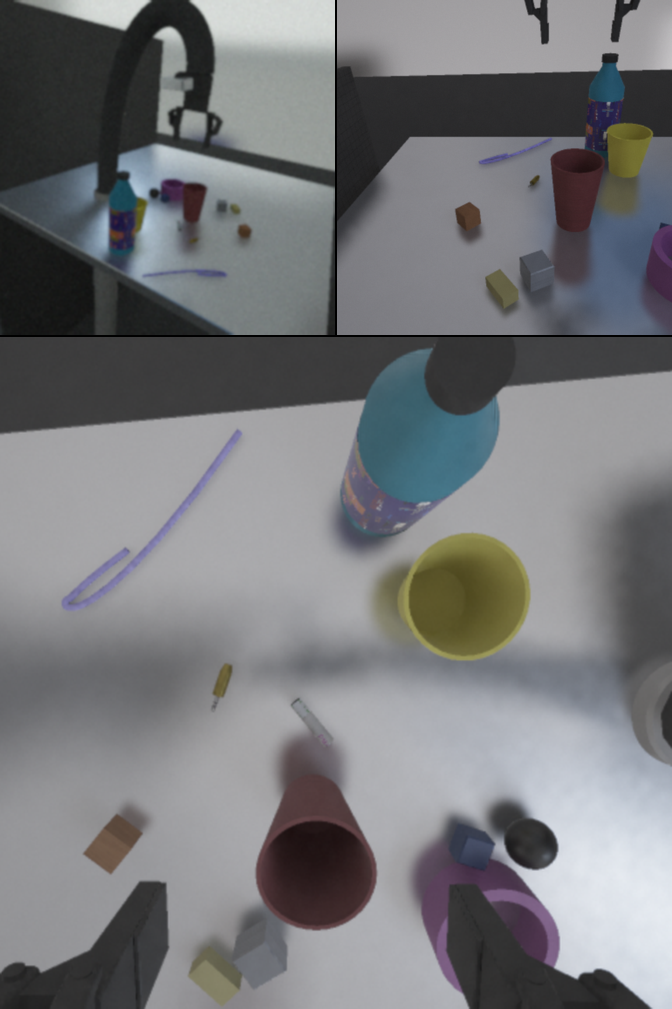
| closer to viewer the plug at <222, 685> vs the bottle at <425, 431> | the bottle |
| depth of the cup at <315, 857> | 37.5 centimeters |
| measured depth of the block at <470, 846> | 39.8 centimeters |
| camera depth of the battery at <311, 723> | 39.1 centimeters |
